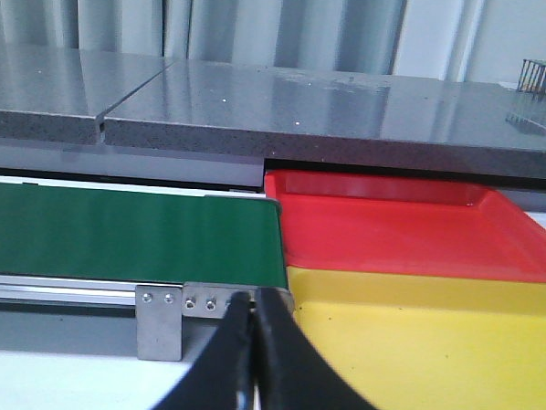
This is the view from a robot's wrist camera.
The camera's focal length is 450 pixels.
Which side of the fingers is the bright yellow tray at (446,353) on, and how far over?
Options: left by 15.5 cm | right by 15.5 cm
right by 15.5 cm

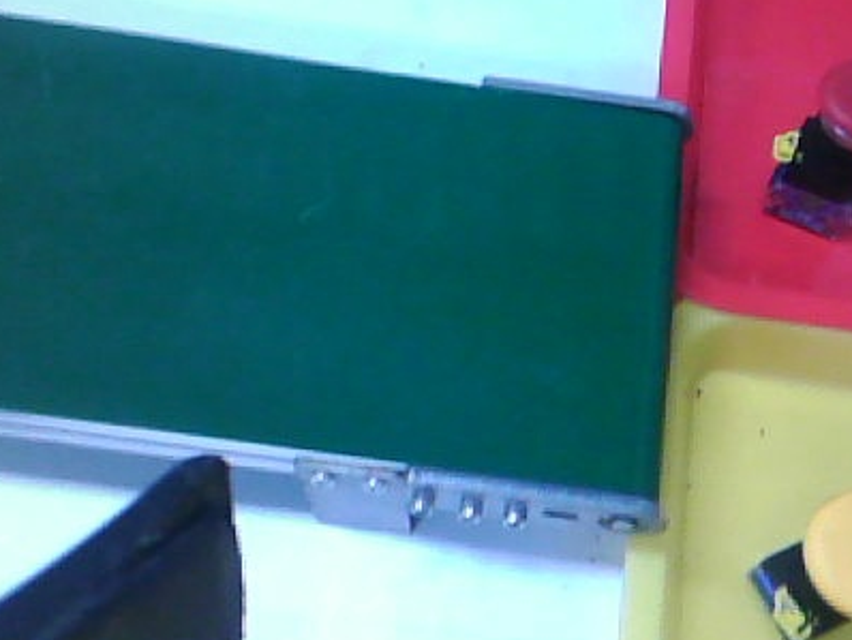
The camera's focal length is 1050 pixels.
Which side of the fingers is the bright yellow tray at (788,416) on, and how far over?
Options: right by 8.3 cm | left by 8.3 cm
right by 8.3 cm

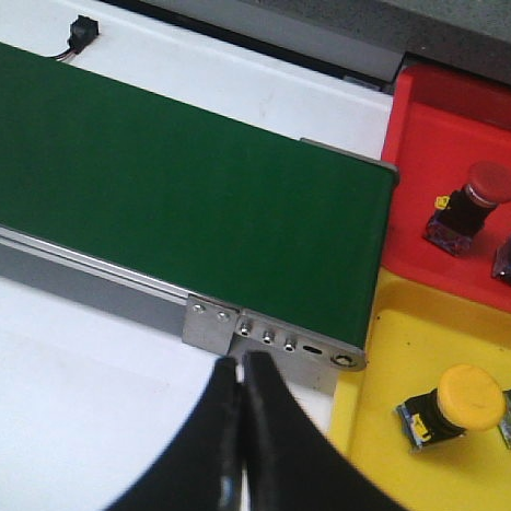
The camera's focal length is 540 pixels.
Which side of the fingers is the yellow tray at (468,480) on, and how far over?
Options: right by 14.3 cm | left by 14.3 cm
right by 14.3 cm

